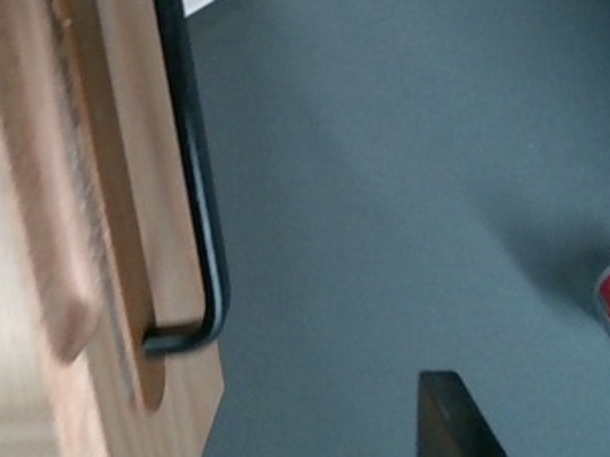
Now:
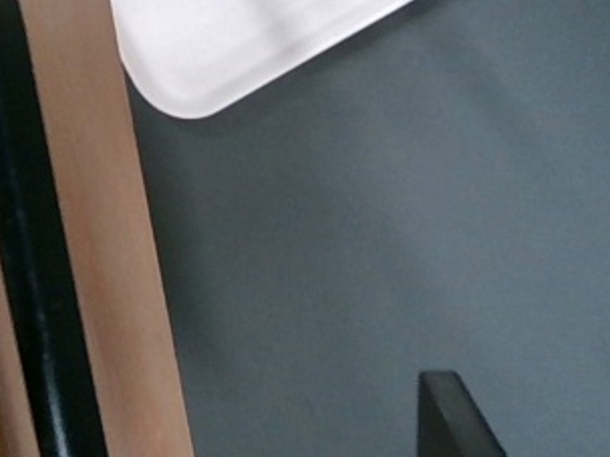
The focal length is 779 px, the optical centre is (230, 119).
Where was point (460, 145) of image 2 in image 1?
[363, 43]
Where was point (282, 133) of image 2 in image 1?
[227, 39]
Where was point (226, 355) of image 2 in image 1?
hidden
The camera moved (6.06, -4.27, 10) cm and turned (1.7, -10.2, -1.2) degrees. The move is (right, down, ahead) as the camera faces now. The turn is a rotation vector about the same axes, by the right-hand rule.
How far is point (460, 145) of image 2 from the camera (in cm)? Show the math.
Same point in image 1: (363, 43)
Lens distortion: small
Corrected for the turn = (363, 43) rotated by (-1.7, 10.2, 1.2) degrees = (513, 68)
Parallax in y = 68 - 145 = -77 px
Pixels from centre = 68 - 119 = -51 px
Depth = (focal length · move down - pixels from centre · move ahead) / parallax = (779 · (-4.27) - (-51) · 10) / (-77) = (-3326.33 - (-510)) / (-77) = -2816.33 / (-77) = 36.6 cm
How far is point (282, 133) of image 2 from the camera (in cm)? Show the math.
Same point in image 1: (227, 39)
Lens distortion: small
Corrected for the turn = (227, 39) rotated by (-1.7, 10.2, 1.2) degrees = (368, 63)
Parallax in x = 368 - 282 = 86 px
Pixels from centre = 368 - 230 = 138 px
Depth = (focal length · move right - pixels from centre · move ahead) / parallax = (779 · 6.06 - 138 · 10) / 86 = (4720.74 - 1380) / 86 = 3340.74 / 86 = 38.8 cm
